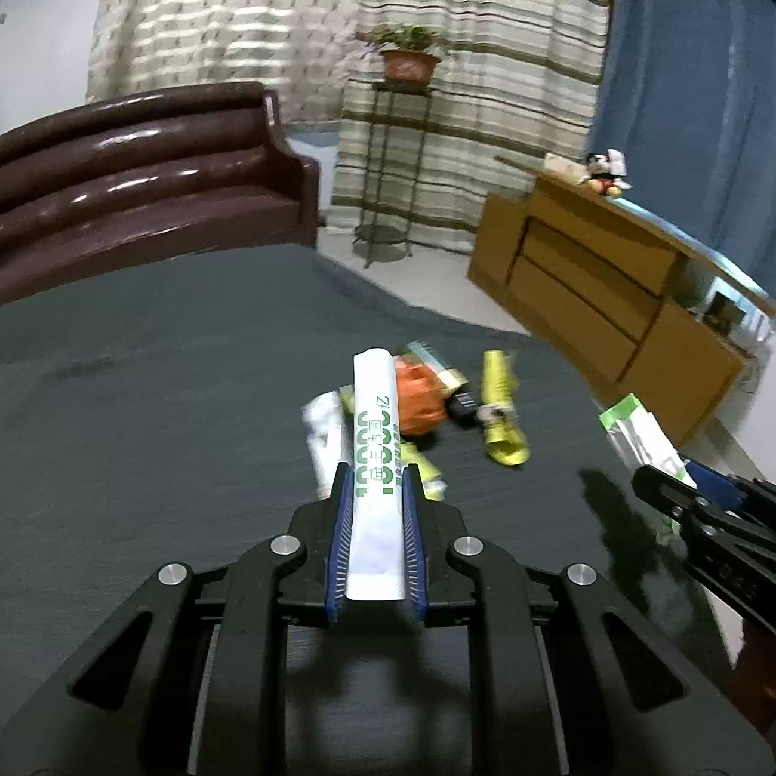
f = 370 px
Prompt: Looking at the picture, what's the actual width of the white wrapper located at 376,559?
Response: 0.6 in

